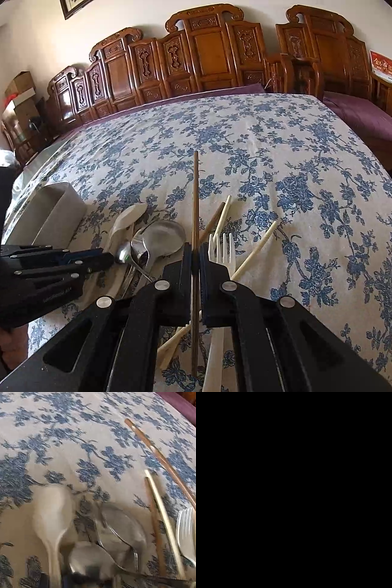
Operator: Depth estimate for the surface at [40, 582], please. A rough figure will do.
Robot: approximately 0.10 m
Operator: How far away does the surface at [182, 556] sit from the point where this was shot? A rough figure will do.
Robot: approximately 0.17 m
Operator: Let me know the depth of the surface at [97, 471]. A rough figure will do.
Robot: approximately 0.20 m
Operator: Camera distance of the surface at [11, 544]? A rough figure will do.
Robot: approximately 0.13 m
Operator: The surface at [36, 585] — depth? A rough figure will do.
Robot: approximately 0.11 m
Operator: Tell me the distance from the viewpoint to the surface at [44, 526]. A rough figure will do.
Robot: approximately 0.13 m
